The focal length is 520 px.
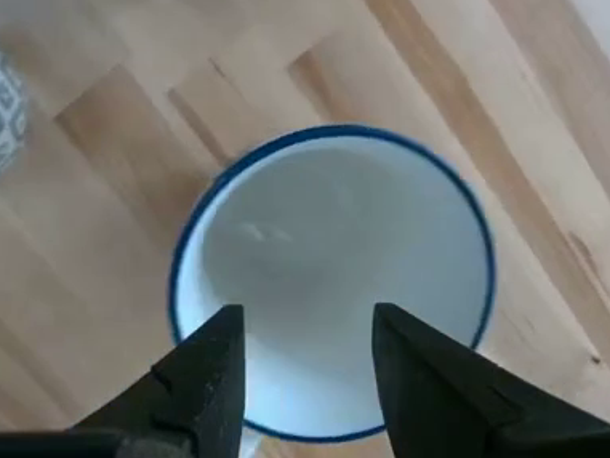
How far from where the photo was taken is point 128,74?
21.2 cm

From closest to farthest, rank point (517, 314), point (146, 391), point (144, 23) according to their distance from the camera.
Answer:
point (146, 391) < point (144, 23) < point (517, 314)

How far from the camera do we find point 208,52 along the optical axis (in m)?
0.21

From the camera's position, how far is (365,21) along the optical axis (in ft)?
0.73

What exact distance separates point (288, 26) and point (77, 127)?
0.323ft

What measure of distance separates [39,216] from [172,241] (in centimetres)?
5.8

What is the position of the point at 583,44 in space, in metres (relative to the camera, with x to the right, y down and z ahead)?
(0.122, -0.082, 0.240)

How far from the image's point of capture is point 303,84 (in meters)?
0.22

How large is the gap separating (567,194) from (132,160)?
0.20 meters

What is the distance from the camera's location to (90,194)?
0.22 meters

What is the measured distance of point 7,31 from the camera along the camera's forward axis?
20.1cm

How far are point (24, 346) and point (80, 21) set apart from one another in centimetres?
14.4

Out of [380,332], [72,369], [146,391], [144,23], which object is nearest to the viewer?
[146,391]

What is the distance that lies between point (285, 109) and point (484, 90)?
89 mm

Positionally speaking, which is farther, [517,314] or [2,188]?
[517,314]

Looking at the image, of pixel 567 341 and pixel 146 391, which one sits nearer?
pixel 146 391

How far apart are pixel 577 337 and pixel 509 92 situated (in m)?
0.13

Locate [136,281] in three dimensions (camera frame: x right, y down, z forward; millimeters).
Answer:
(-76, 23, 229)

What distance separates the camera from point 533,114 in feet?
0.80

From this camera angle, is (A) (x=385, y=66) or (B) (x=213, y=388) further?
(A) (x=385, y=66)

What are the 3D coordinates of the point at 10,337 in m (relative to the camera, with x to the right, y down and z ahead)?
(-0.134, 0.049, 0.224)

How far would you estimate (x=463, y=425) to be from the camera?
0.225 ft

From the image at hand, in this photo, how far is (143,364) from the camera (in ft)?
0.78
